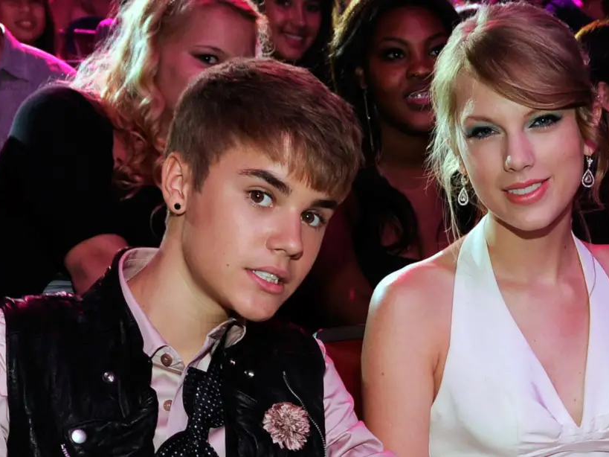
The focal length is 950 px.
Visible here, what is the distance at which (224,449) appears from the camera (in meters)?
1.59

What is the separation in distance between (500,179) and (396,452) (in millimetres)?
575

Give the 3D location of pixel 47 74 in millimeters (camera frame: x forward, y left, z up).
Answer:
(3198, 860, 516)

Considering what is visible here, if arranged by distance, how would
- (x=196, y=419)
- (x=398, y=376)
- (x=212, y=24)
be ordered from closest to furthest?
(x=196, y=419)
(x=398, y=376)
(x=212, y=24)

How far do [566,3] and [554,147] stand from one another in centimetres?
223

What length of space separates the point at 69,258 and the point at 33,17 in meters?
1.79

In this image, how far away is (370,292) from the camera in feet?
8.91

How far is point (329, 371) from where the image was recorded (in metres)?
1.75

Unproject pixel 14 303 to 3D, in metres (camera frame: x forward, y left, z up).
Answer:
(1.50, 0.45, -0.12)

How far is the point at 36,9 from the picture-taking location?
3691 millimetres

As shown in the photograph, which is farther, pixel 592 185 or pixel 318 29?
pixel 318 29

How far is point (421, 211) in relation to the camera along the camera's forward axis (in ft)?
9.48

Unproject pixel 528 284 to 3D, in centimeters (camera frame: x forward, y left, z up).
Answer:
(204, -48, -12)

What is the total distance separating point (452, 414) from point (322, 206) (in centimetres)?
59

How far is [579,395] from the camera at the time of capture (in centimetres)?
194

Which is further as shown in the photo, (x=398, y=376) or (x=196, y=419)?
(x=398, y=376)

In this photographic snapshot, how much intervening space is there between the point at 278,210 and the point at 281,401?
1.16 feet

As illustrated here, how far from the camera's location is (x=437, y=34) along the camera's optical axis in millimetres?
2976

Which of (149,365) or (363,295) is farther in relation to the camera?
(363,295)

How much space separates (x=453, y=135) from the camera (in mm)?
1976

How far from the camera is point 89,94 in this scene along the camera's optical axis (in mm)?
2404

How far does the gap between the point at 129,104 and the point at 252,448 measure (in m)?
1.09

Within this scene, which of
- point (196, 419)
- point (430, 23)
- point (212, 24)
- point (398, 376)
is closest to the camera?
point (196, 419)
